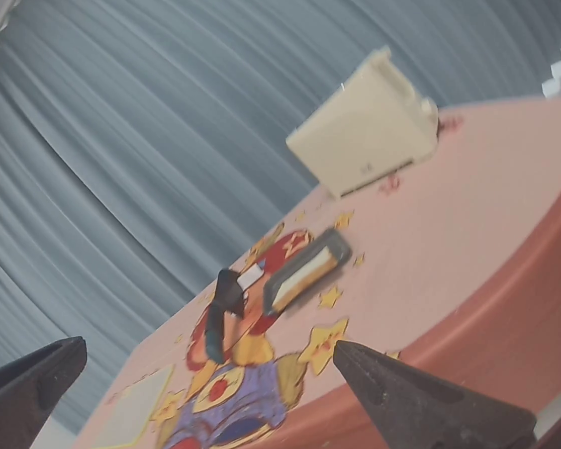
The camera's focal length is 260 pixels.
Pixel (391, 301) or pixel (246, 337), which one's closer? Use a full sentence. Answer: Of pixel (246, 337) and pixel (391, 301), nearest the camera position is pixel (391, 301).
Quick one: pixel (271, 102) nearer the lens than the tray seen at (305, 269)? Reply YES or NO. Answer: NO.
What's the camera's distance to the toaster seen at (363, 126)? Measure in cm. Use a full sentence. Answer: Seen from the camera, the toaster seen at (363, 126) lies at a depth of 39.0 centimeters.
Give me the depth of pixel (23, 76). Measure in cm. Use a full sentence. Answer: Pixel (23, 76) has a depth from the camera of 92.5 centimeters.
